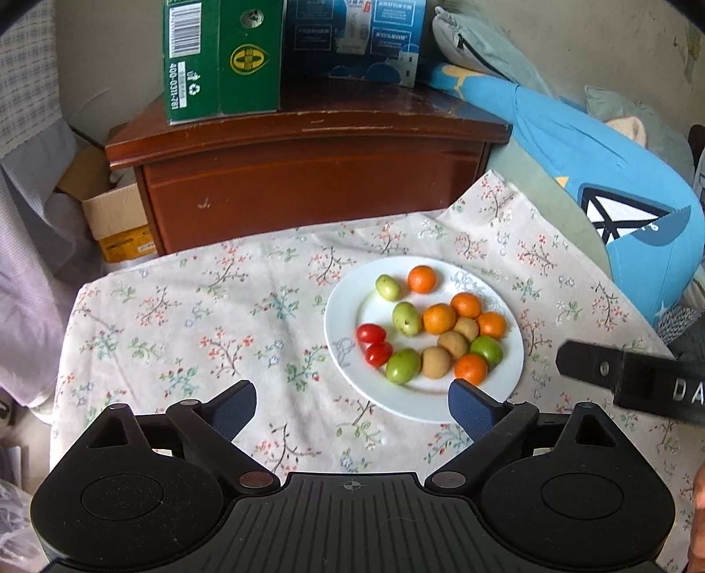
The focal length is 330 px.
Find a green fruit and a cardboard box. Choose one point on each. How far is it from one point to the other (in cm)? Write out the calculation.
Green fruit: pixel (405, 362), depth ≈ 27.0 cm
Cardboard box: pixel (370, 40), depth ≈ 42.1 cm
Offset across the image ≈ 49.1 cm
Depth offset = 42.1 - 27.0 = 15.1 cm
Straight-line distance = √(offset across the image² + depth offset²) = √(49.1² + 15.1²) = 51.4 cm
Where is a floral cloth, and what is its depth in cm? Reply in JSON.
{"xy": [165, 331], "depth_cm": 30.1}
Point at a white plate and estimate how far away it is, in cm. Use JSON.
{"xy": [353, 305], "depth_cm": 33.3}
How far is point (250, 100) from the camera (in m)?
0.261
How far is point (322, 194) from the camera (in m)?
0.384
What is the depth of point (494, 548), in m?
0.040
